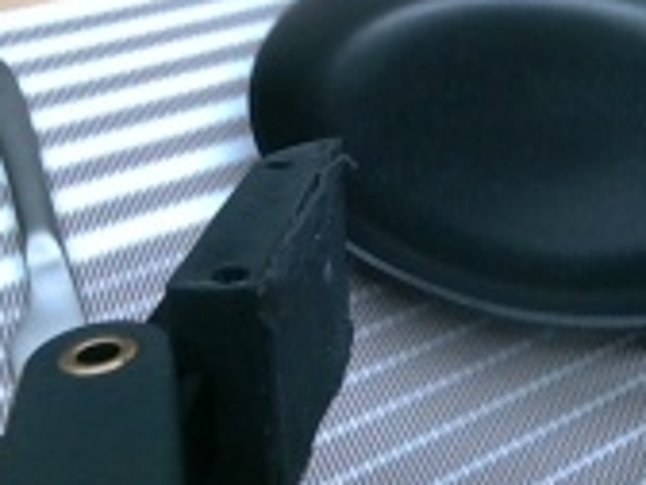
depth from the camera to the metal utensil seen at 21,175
Approximately 0.292 m.
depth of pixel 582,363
Approximately 0.236 m.
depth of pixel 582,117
Approximately 0.294 m.
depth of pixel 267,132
Approximately 0.269 m.
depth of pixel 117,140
Approximately 0.308 m.
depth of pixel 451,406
Approximately 0.231 m.
